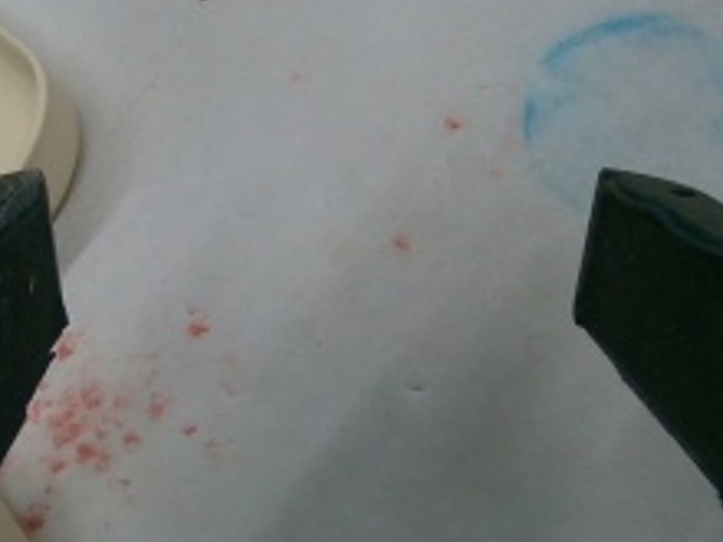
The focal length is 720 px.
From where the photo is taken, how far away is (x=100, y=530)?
134 millimetres

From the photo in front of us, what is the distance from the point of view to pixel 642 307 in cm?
9.1

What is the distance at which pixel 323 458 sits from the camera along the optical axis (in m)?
0.131

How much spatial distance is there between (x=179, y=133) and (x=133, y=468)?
3.17 inches

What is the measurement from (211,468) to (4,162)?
10.6 cm

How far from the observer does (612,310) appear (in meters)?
0.097

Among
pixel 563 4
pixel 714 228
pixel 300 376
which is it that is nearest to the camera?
pixel 714 228

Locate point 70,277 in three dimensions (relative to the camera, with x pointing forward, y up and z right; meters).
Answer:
(0.162, -0.002, -0.069)

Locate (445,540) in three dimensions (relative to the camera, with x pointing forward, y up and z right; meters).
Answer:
(0.121, -0.044, 0.013)

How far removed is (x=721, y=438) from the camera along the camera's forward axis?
80 mm

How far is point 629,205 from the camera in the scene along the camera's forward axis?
0.093 metres

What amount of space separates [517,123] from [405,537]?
3.30 inches

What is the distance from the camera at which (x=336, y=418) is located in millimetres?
133

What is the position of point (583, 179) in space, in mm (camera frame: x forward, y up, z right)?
(142, 18, 42)

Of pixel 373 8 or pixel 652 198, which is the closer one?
pixel 652 198

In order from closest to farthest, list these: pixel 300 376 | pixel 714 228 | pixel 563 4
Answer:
1. pixel 714 228
2. pixel 300 376
3. pixel 563 4

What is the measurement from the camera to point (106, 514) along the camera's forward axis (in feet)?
0.445

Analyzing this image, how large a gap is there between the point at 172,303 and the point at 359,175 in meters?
0.049

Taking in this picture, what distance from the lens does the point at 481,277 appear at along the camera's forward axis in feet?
0.453

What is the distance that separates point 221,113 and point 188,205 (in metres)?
0.026

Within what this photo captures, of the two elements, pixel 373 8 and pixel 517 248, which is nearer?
pixel 517 248

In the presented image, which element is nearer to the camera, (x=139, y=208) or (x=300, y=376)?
(x=300, y=376)

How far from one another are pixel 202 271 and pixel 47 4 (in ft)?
0.377
